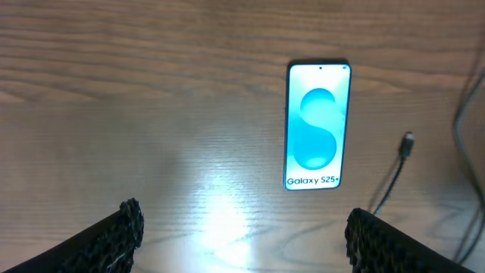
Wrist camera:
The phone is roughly 0.074 m across.
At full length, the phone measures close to 0.158 m.
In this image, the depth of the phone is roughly 0.279 m.
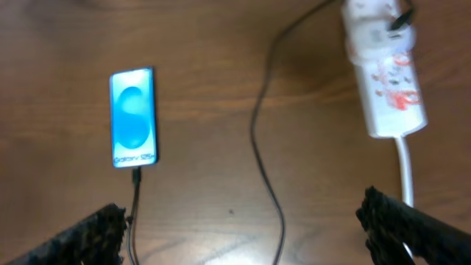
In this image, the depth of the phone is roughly 0.382 m.
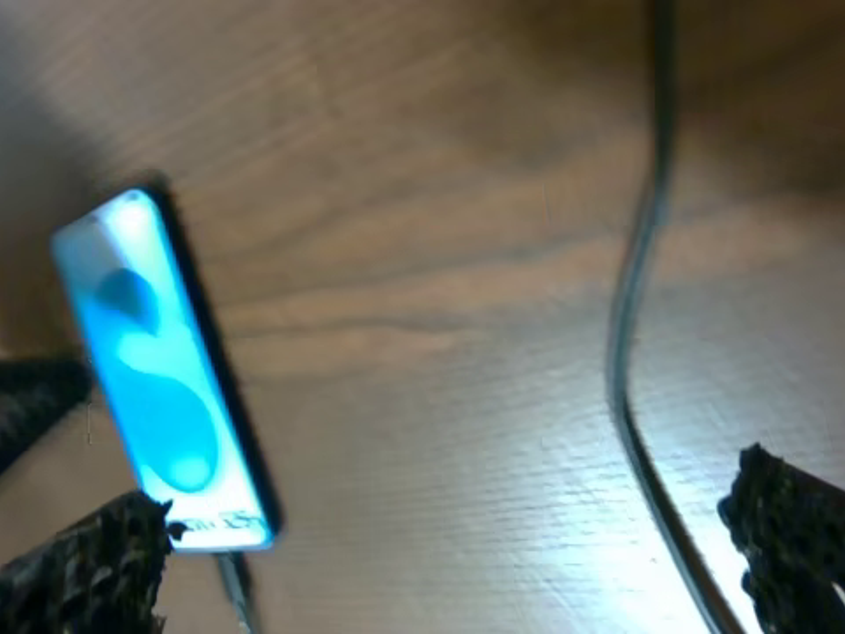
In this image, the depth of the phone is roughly 0.233 m.
